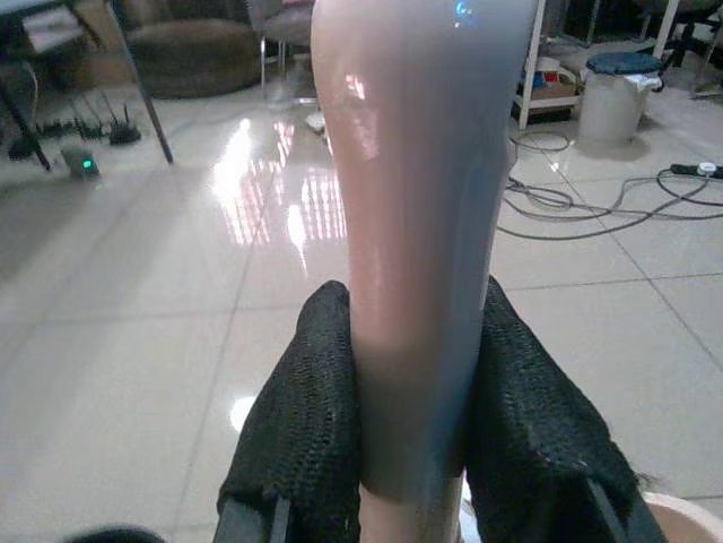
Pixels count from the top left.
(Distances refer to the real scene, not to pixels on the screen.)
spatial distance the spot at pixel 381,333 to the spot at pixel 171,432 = 38 inches
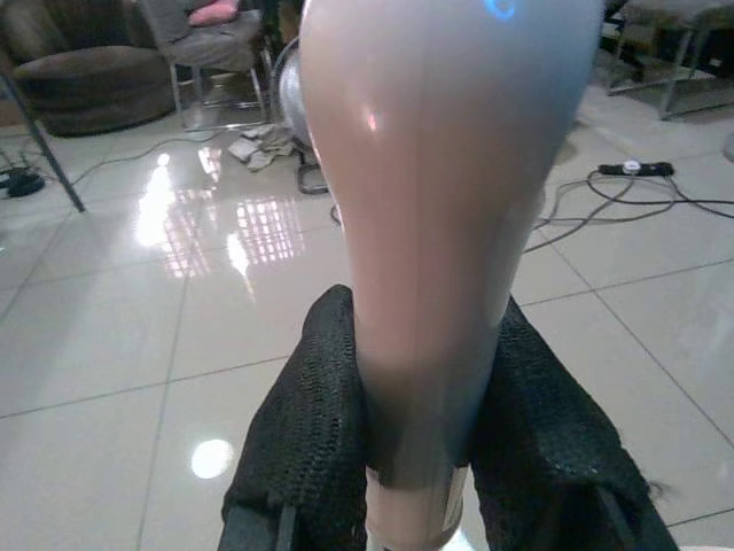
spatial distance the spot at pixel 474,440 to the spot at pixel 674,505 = 35 inches
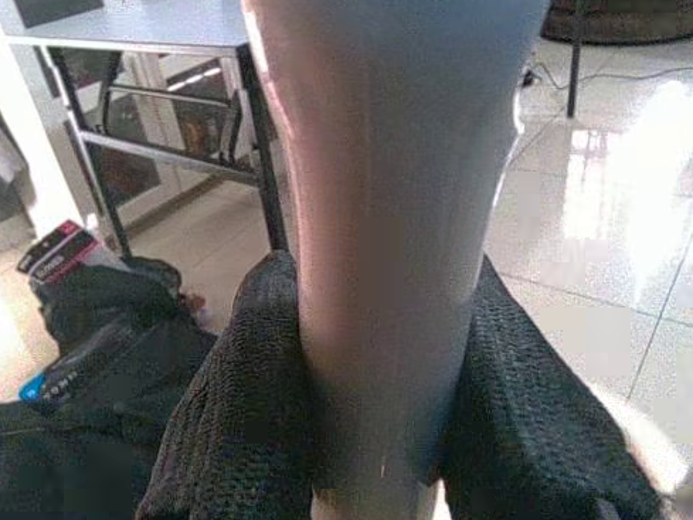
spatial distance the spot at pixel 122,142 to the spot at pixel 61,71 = 7 inches
